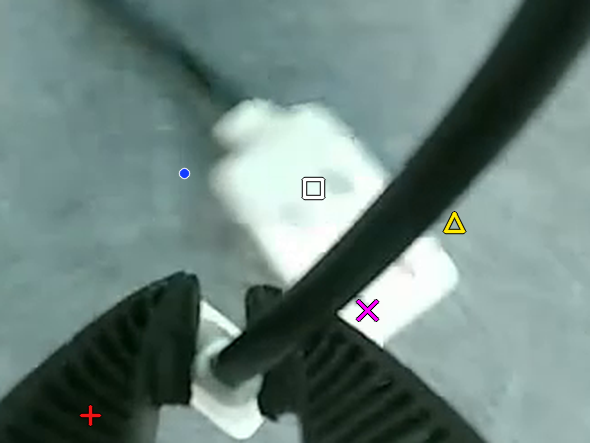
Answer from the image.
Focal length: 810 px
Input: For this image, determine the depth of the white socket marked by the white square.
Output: I'd say 169mm.
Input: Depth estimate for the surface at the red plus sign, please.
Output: The depth is 97mm.
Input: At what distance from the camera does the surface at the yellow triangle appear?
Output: It's about 191mm away.
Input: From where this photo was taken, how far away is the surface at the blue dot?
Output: Estimated at 183mm.
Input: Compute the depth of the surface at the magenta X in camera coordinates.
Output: 168mm from the camera.
